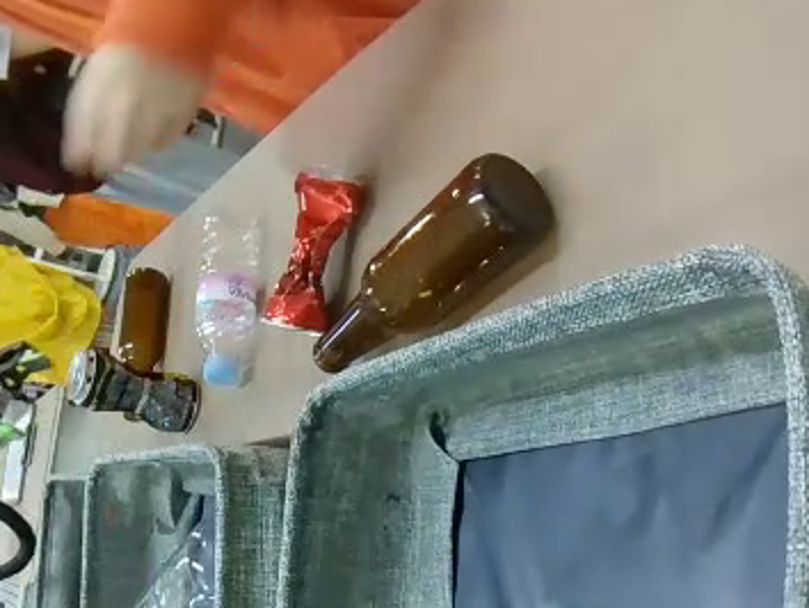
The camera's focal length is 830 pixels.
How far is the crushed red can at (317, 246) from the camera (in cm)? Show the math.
Real size ≈ 11.8 cm
Endpoints: (297, 330), (335, 175)
Size in pixels = √((335 - 297)² + (330 - 175)²) = 160 px
Distance = focal length · real size / size in pixels = 830 · 11.8 / 160 = 61.2 cm
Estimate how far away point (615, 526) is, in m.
0.335
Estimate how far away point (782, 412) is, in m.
0.268
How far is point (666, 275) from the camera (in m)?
0.237
